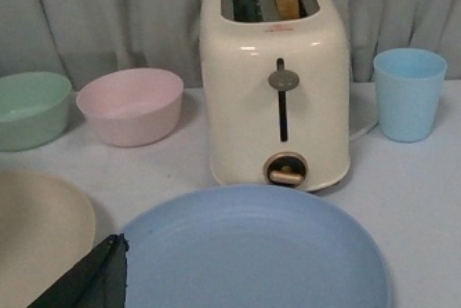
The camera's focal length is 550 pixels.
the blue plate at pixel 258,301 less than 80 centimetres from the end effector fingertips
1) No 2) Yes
2
